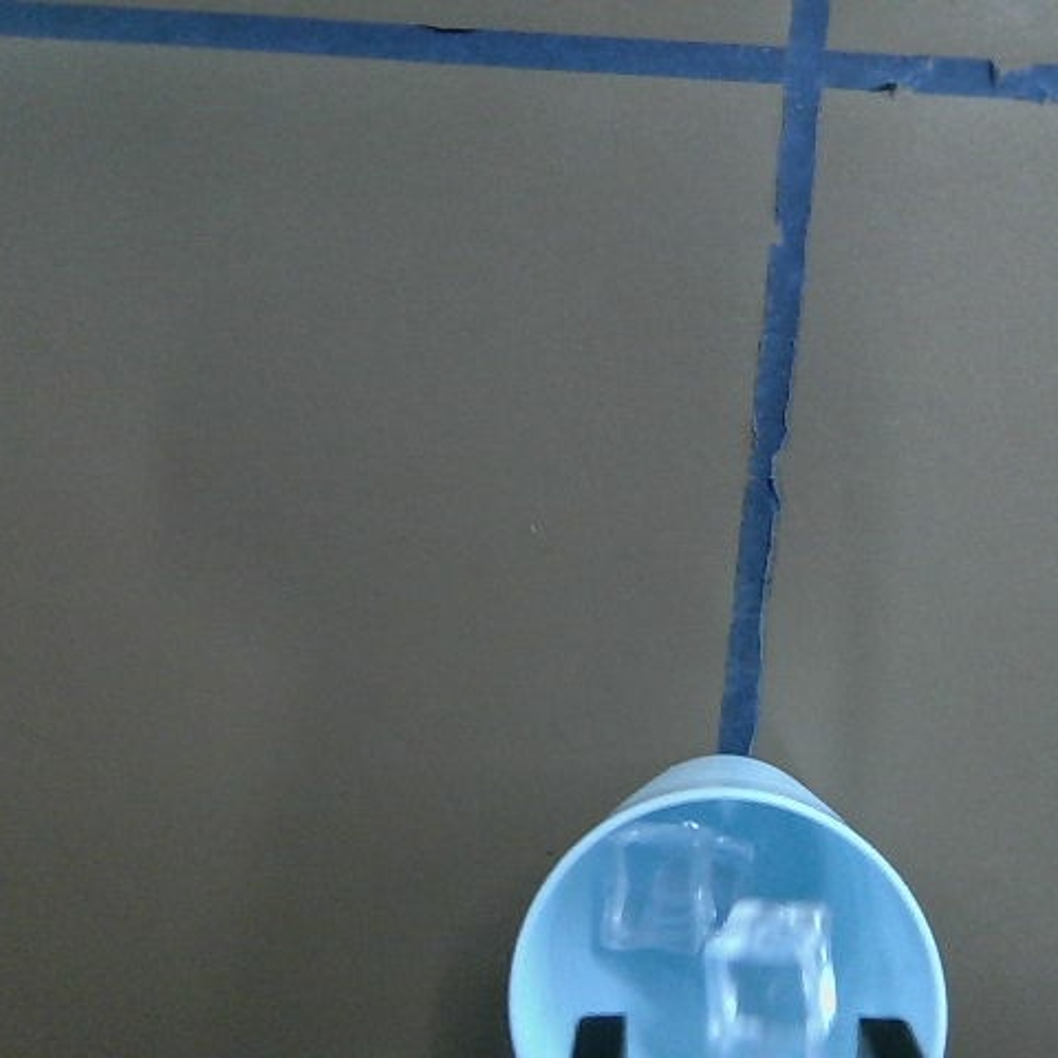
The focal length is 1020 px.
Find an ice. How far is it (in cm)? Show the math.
Position in the image: (772, 997)
Opposite edges: (706, 978), (834, 978)
Size in the image = 834 - 706 = 128 px
Real size: about 3.0 cm
Depth = focal length * real size / size in the image = 1020 * 3.0 / 128 = 23.9 cm
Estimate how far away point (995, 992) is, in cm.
25.7
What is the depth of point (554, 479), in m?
0.266
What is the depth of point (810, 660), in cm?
26.1
